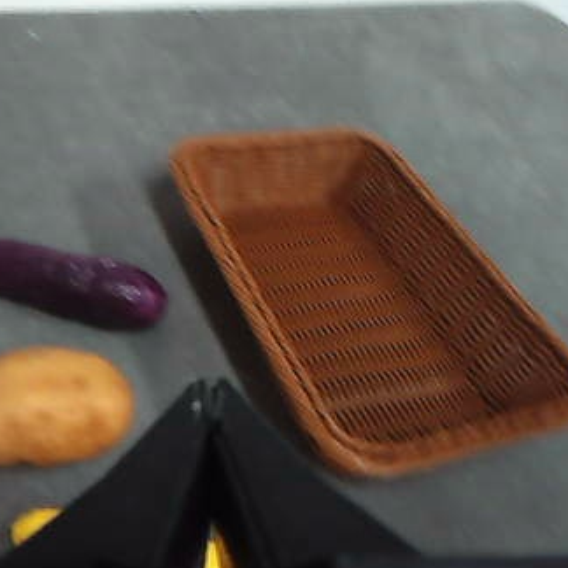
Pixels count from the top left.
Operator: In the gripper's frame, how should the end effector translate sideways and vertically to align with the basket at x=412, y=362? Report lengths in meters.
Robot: Right 0.140 m, down 0.196 m
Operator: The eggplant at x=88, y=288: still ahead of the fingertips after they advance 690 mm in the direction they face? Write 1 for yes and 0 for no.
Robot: 0
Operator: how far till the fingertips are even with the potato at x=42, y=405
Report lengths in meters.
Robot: 0.235 m
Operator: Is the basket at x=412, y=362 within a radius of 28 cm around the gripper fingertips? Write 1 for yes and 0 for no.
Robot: 0
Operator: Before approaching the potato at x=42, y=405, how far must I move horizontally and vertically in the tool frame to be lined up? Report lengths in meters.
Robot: Left 0.085 m, down 0.147 m
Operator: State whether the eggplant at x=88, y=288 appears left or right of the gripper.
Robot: Left
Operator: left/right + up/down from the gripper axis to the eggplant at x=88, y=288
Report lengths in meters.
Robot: Left 0.076 m, down 0.128 m
